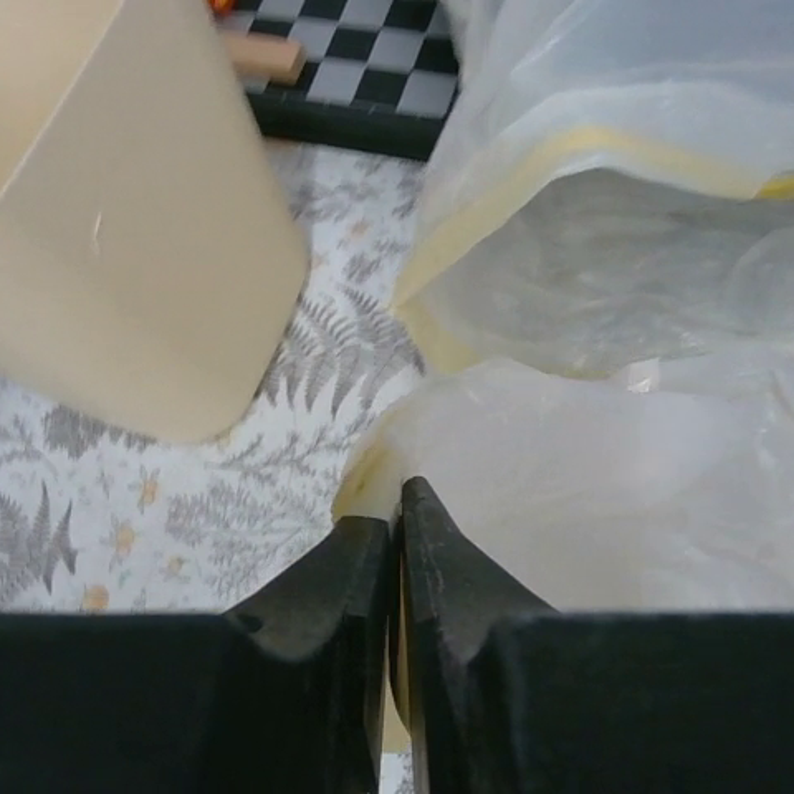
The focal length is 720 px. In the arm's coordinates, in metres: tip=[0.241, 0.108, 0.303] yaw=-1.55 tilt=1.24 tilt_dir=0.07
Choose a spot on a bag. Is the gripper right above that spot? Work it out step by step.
Bag: at (786, 174)
Where the gripper would land: (485, 612)
Gap right in the picture ≈ 0.137 m
Gap up in the picture ≈ 0.148 m
Picture right, in the arm's axes = (cos(yaw), sin(yaw)) = (cos(-1.55), sin(-1.55)) = (0.021, -1.000)
Picture up, in the arm's axes = (-sin(yaw), cos(yaw)) = (1.000, 0.021)
Move = gap right · picture right + gap up · picture up = 0.137 · (0.021, -1.000) + 0.148 · (1.000, 0.021) = (0.151, -0.134) m
Target = tip + move = (0.241, 0.108) + (0.151, -0.134) = (0.392, -0.026) m
Distance to move = √(0.151² + (-0.134)²) = 0.202 m
Lined up (within 0.02 m)? 0.202 ≥ 0.02, so no
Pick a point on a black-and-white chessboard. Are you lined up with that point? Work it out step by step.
Black-and-white chessboard: at (371, 95)
Where the gripper would land: (485, 612)
Gap right in the picture ≈ -0.064 m
Gap up in the picture ≈ 0.360 m
Picture right, in the arm's axes = (cos(yaw), sin(yaw)) = (cos(-1.55), sin(-1.55)) = (0.021, -1.000)
Picture up, in the arm's axes = (-sin(yaw), cos(yaw)) = (1.000, 0.021)
Move = gap right · picture right + gap up · picture up = -0.064 · (0.021, -1.000) + 0.360 · (1.000, 0.021) = (0.359, 0.072) m
Target = tip + move = (0.241, 0.108) + (0.359, 0.072) = (0.600, 0.180) m
Distance to move = √(0.359² + 0.072²) = 0.366 m
Lined up (within 0.02 m)? 0.366 ≥ 0.02, so no
